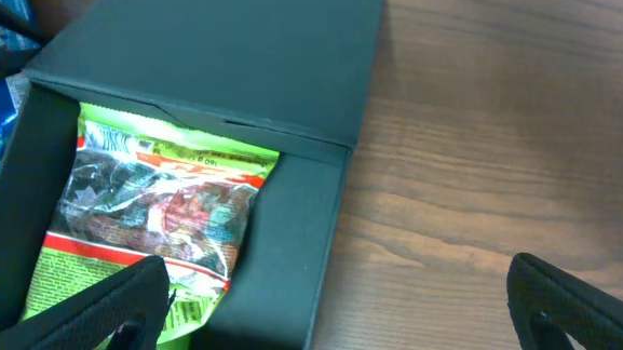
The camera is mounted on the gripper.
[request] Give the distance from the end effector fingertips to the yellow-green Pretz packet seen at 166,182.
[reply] About 7.7 inches.
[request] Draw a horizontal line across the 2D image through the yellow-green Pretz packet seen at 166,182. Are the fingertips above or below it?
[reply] Below.
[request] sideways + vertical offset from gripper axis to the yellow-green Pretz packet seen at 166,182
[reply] Left by 4.7 inches, down by 2.0 inches.
